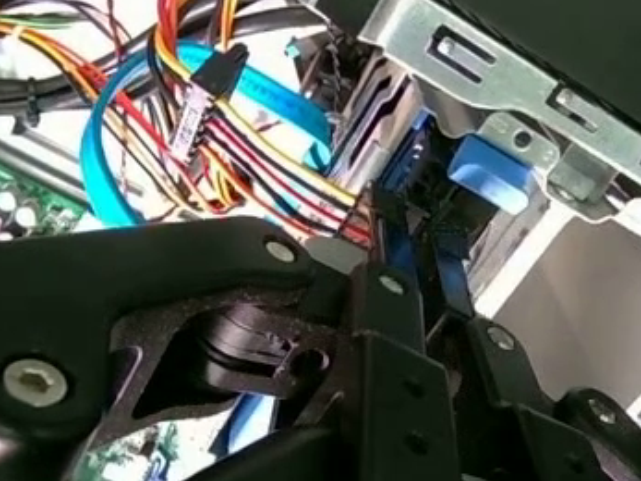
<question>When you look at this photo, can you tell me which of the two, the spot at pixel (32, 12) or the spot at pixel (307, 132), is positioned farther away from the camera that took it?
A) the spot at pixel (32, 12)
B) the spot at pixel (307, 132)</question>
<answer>A)</answer>
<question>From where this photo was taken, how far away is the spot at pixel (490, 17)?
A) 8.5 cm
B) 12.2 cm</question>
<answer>B)</answer>
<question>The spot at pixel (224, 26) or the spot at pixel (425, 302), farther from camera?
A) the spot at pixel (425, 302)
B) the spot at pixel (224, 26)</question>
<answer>B)</answer>
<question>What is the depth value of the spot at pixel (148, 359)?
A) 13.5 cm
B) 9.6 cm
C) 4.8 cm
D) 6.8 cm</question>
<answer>B)</answer>
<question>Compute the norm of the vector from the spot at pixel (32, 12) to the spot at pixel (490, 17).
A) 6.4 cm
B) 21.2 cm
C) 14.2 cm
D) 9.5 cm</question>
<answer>B)</answer>
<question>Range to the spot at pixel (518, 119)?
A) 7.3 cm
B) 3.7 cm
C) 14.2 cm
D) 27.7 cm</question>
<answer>C)</answer>
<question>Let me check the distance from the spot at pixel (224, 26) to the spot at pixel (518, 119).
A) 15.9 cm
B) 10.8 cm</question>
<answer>B)</answer>
